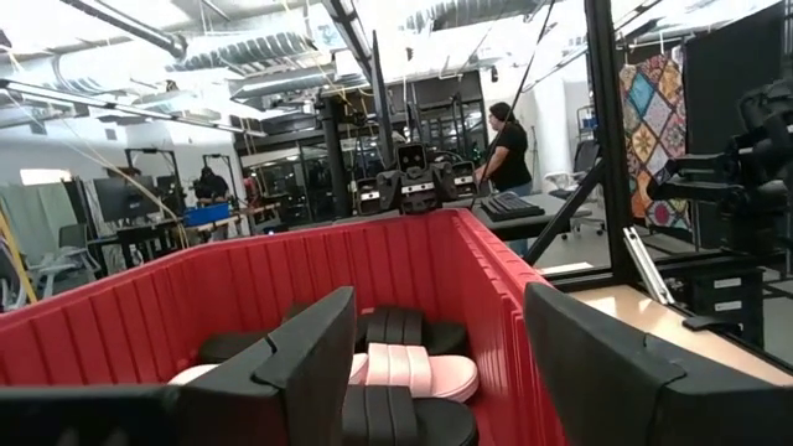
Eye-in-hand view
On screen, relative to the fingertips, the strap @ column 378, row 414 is lower.
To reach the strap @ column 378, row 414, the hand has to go left.
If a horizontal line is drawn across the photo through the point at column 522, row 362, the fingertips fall above it.
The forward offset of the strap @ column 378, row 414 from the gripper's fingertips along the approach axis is 18.4 centimeters.
